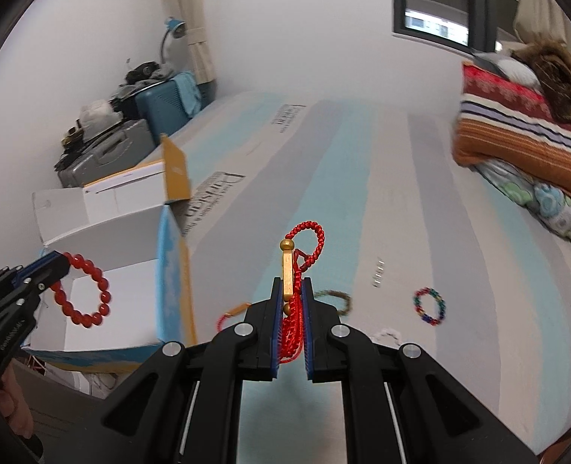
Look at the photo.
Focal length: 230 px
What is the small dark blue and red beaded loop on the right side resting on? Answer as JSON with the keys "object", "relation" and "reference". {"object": "dark blue and red beaded loop", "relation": "on", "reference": "striped grey and pale blue sheet"}
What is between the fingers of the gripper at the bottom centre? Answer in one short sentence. A red strand with a gold-coloured piece is between its fingers.
For the log: distance between the spot at [288, 273] and the point at [138, 337]? Roughly is fine. ~0.34 m
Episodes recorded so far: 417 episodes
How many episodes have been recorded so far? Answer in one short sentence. 417 episodes have been recorded so far.
What's the distance from my viewpoint to the spot at [288, 273]? Roughly is fine. ~0.12 m
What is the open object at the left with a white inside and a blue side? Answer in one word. Box
Depth reading at the box at [112, 247]? Roughly is fine. ~0.36 m
